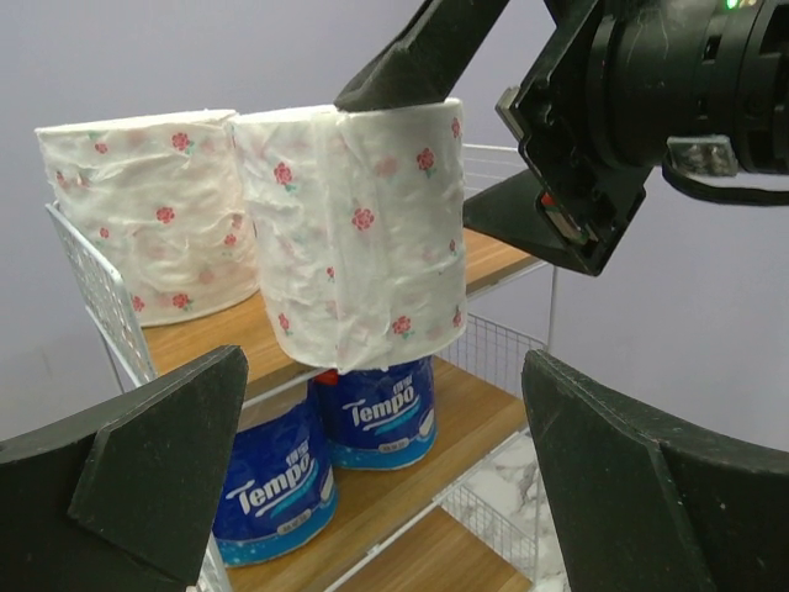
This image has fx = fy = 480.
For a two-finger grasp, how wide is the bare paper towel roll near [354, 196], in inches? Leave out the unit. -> 3.7
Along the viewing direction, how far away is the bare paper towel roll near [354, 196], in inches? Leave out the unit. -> 7.7
